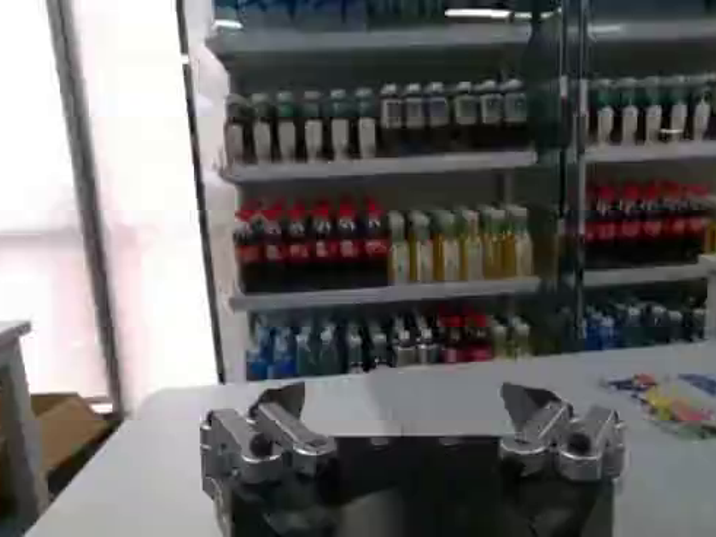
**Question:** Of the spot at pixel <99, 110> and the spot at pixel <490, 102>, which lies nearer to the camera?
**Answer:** The spot at pixel <490, 102>

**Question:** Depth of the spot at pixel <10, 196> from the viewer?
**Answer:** Approx. 6.4 ft

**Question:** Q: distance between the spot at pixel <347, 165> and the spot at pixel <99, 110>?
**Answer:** Approx. 3.9 ft

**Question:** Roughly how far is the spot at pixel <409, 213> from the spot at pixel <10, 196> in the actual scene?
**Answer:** Approx. 5.3 ft

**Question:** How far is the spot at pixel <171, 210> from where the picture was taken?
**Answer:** Approx. 6.5 ft

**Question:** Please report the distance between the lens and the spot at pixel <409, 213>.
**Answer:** Approx. 4.7 ft

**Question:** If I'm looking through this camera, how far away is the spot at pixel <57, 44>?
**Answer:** Approx. 5.9 ft

